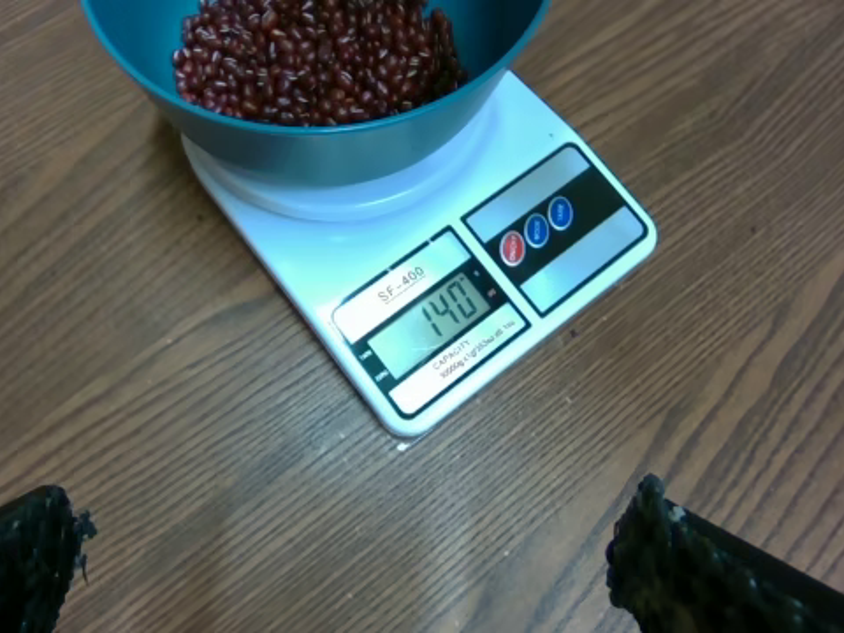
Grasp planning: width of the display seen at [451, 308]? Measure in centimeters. 2.0
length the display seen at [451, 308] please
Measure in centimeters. 5.0
